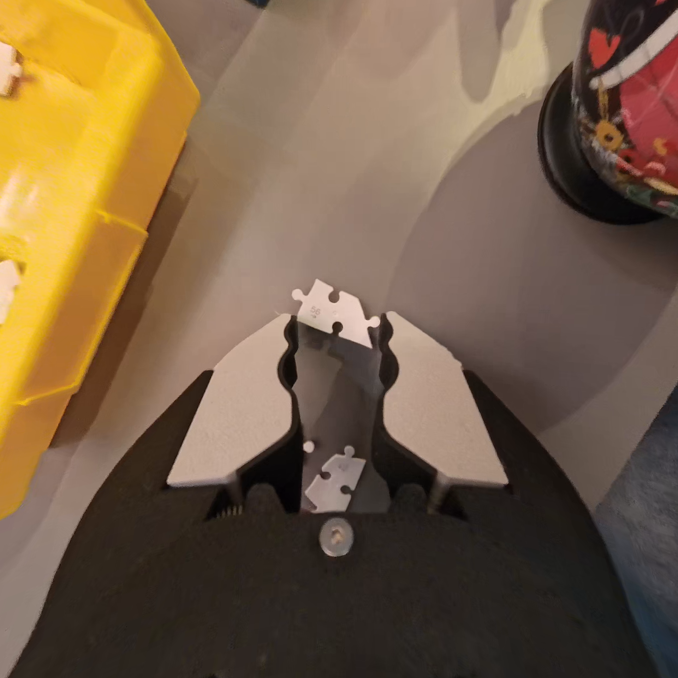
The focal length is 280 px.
Is the surface at x=351, y=287 in front of the surface at x=404, y=521, as seen from the camera?
no
Depth reading at the surface at x=563, y=118? Use mm. Tell me briefly.
I'd estimate 142 millimeters.
What's the distance to the surface at x=463, y=152 from the camera position? Use mm. Tell me briefly.
148 millimeters from the camera.
I'd like the distance from the camera to the surface at x=597, y=307. Use mm. Tell me briefly.
Its depth is about 151 millimeters.
Please verify whether the lens is less than 300 millimeters from the surface at x=78, y=117.
yes
Checking: how far is the surface at x=463, y=152 from the surface at x=404, y=521? Use mm. Tell me briefly.
Best guess: 170 millimeters.
Could you estimate how far the surface at x=617, y=454 is from the camera? Use mm. Tell me briefly.
It's roughly 154 millimeters from the lens.
